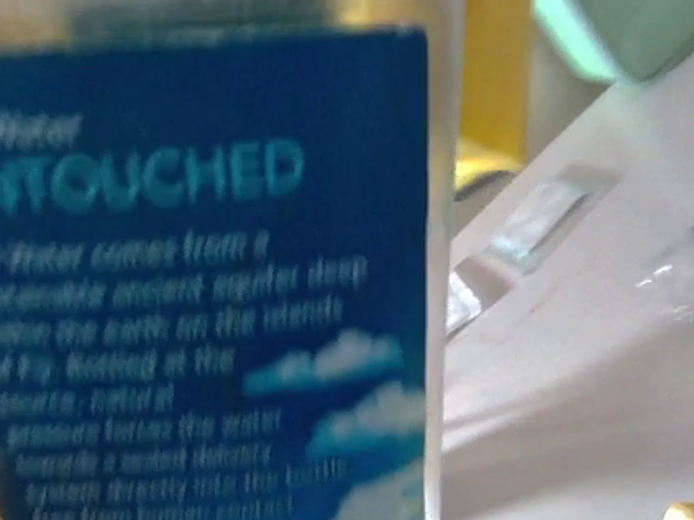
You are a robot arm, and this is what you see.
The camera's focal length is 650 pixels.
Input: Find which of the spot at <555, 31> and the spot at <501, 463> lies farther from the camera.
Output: spot at <555, 31>
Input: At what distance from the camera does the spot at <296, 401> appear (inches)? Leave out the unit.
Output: 2.1
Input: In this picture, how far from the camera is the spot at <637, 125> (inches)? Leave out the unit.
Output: 25.9
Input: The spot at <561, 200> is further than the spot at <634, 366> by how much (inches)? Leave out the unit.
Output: 7.4
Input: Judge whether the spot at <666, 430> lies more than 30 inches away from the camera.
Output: No
